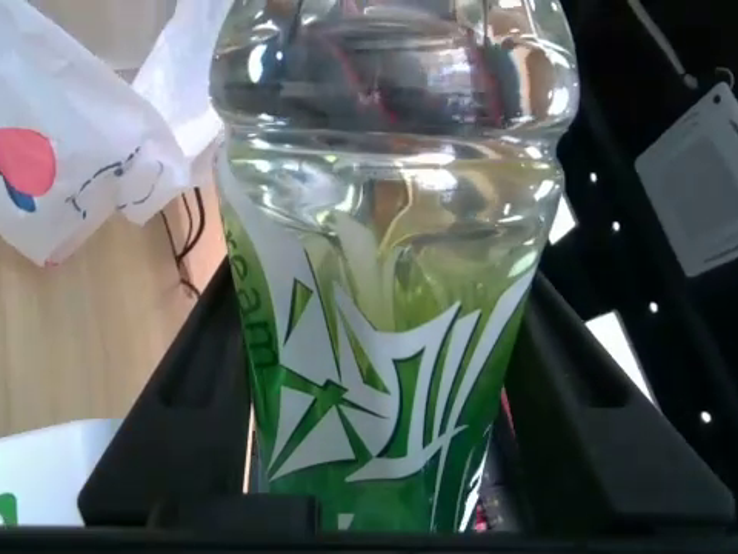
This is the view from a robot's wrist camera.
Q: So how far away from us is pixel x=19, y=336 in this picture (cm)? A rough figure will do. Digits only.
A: 21
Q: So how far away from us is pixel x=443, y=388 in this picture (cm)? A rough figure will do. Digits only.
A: 9
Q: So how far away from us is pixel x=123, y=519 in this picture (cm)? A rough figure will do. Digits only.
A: 6
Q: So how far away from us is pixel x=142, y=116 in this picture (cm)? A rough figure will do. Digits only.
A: 24
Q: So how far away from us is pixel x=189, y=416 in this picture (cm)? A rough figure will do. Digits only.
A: 8
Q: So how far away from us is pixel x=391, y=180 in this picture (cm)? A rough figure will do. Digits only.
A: 8
